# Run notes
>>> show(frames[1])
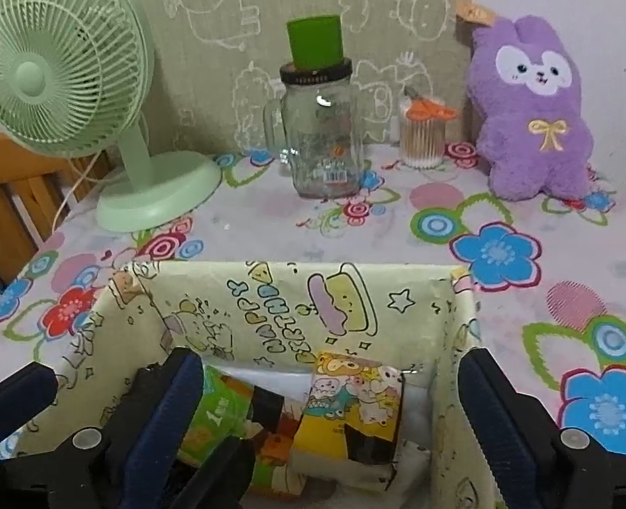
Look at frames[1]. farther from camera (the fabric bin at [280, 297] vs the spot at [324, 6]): The spot at [324, 6].
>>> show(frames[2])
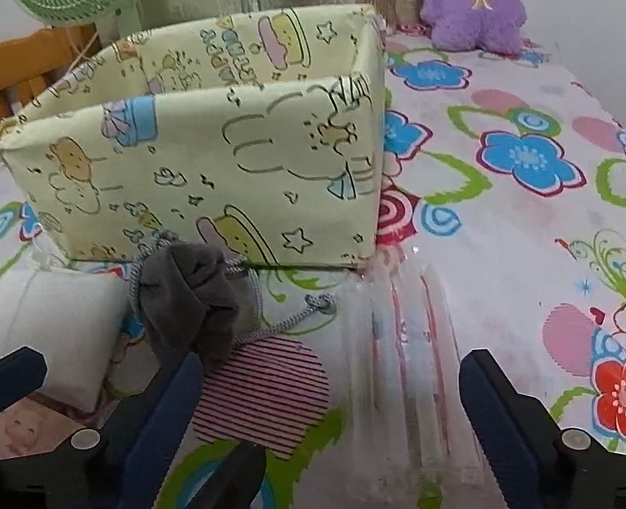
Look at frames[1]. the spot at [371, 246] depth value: 371 mm.
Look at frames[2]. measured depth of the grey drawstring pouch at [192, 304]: 147 mm.
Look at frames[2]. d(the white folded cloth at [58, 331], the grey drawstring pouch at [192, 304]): 79 mm.
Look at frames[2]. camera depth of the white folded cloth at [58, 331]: 165 mm.
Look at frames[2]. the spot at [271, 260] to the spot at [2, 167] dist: 399 mm.
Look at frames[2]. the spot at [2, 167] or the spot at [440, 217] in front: The spot at [440, 217].
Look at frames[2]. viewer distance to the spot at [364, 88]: 138 mm.
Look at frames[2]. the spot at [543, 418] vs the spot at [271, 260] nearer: The spot at [543, 418].
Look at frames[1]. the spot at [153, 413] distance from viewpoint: 84 mm.
